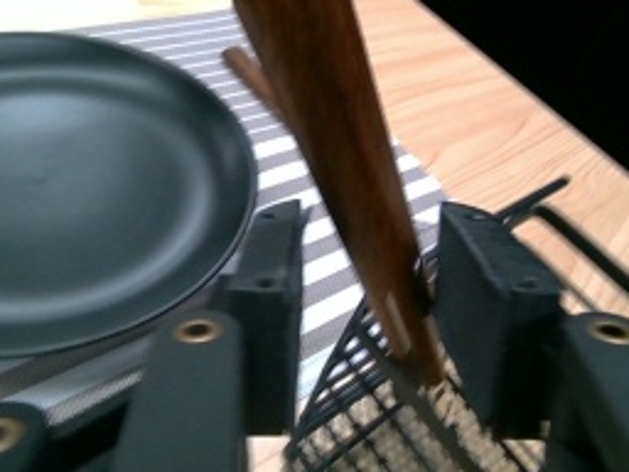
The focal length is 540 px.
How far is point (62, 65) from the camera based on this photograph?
0.313 m

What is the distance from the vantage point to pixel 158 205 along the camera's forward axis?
27.9 cm

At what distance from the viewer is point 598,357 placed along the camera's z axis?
0.063m

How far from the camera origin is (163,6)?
1.358ft

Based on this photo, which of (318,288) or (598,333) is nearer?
(598,333)

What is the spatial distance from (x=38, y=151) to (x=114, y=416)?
260 mm

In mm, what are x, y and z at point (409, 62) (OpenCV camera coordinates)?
(81, -148, 450)

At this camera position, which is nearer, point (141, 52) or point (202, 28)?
point (141, 52)

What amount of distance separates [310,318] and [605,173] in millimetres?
294

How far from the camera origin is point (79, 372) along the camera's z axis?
0.225 metres

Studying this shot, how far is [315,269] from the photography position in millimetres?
289

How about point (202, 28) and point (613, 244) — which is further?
point (202, 28)

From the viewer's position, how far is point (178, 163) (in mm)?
298

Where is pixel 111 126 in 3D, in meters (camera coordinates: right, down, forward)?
(-0.116, -0.063, 0.306)

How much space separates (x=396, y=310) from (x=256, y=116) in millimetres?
275

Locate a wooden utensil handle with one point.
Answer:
(345, 156)

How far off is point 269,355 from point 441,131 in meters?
0.350

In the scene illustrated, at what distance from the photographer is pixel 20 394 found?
214 millimetres
